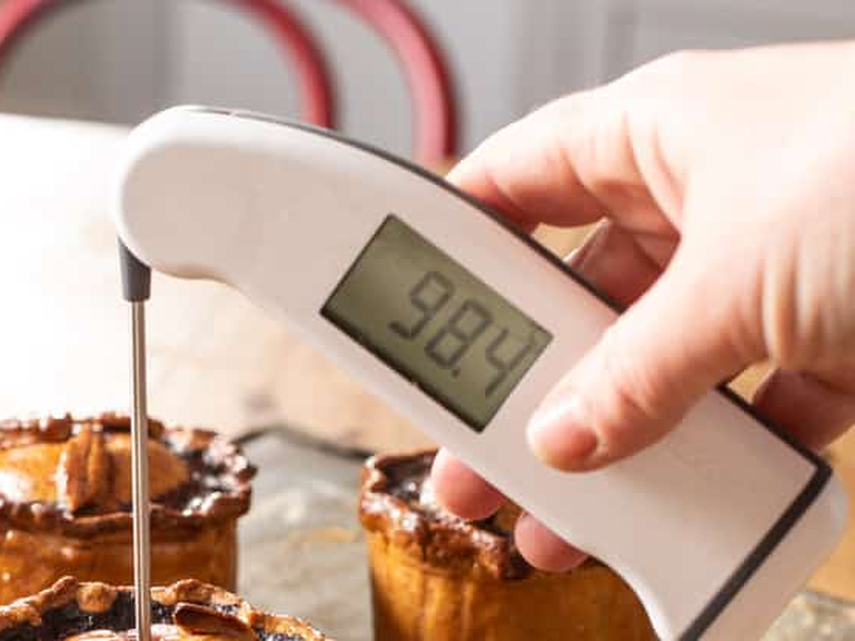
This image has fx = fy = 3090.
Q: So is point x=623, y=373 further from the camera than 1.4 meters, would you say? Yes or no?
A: no
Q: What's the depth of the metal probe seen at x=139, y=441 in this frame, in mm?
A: 642 millimeters
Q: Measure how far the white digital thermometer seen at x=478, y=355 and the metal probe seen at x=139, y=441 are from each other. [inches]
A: 3.1 inches
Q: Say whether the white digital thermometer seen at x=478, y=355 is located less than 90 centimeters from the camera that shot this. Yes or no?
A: yes
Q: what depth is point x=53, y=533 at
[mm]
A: 745 millimeters
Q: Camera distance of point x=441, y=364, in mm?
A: 609 millimeters
